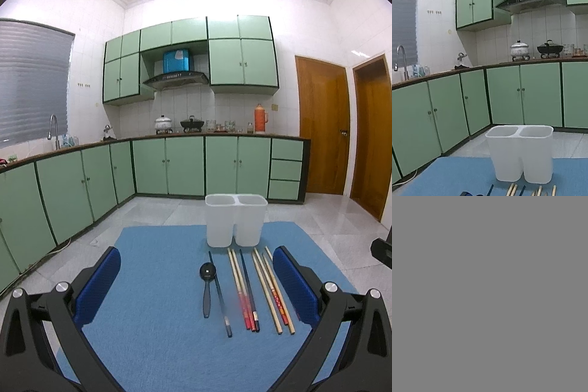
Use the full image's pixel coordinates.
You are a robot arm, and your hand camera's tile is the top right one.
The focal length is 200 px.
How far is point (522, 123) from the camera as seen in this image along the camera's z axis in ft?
7.592

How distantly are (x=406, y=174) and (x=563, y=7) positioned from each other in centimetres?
246.7

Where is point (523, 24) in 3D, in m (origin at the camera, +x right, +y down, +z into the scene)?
(0.390, -1.015, 2.643)

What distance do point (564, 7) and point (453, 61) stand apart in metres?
1.594

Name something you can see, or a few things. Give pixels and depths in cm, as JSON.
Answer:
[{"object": "translucent white plastic two-compartment holder", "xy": [520, 154], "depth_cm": 43.2}]

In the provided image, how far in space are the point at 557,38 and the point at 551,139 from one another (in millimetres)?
2274

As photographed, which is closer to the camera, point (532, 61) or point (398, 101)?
point (398, 101)

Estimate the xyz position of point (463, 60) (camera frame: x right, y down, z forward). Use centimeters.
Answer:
(-39.3, -52.6, 283.7)

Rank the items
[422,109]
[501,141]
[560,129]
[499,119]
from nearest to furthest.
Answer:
[501,141] → [422,109] → [560,129] → [499,119]

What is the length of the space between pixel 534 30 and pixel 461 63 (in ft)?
3.462

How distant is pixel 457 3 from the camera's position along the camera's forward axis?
8.811 ft

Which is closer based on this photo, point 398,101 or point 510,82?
point 398,101

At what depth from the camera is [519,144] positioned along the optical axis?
421 mm

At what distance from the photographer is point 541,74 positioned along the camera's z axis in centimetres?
205.8

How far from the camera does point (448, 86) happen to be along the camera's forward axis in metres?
1.991

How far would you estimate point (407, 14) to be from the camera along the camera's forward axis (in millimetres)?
2121

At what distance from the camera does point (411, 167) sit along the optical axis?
1.585 meters

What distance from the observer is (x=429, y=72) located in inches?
95.08
